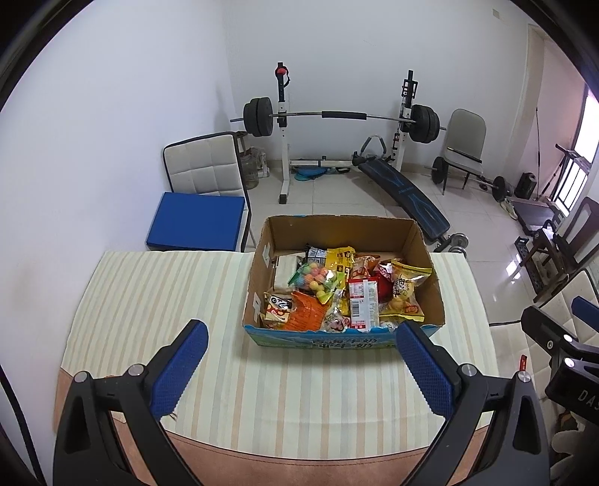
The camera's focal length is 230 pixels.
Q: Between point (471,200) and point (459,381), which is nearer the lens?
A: point (459,381)
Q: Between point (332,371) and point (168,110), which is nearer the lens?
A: point (332,371)
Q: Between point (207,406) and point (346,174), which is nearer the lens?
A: point (207,406)
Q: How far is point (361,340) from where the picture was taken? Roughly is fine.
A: roughly 13 inches
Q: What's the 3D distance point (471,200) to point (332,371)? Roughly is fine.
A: roughly 89 inches
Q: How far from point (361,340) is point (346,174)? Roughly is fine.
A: roughly 76 inches
